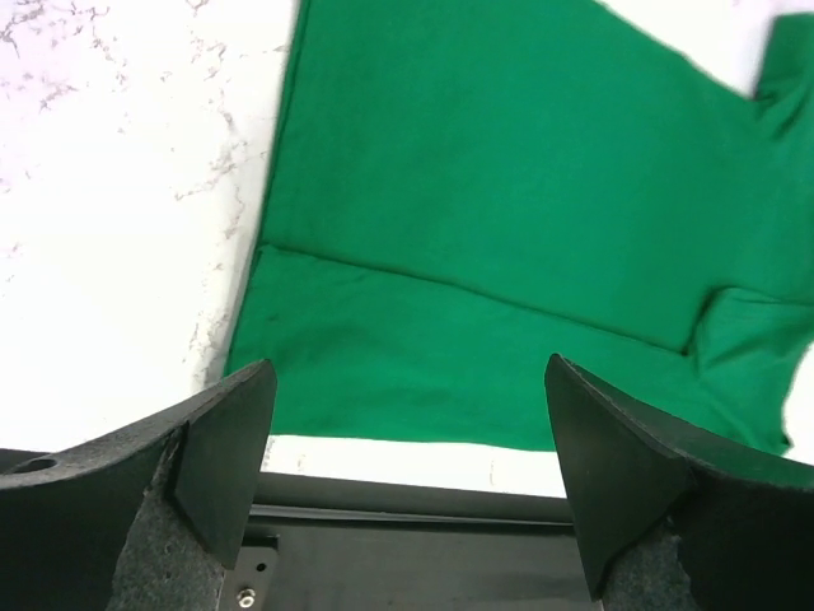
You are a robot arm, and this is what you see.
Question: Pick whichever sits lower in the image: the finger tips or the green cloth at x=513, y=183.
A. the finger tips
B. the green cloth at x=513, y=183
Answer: A.

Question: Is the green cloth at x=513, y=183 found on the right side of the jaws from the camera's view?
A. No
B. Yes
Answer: B.

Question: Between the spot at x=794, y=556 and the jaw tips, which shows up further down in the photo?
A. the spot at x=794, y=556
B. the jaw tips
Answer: A.

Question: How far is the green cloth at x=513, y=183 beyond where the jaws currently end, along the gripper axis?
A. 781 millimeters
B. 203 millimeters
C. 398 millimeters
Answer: B.

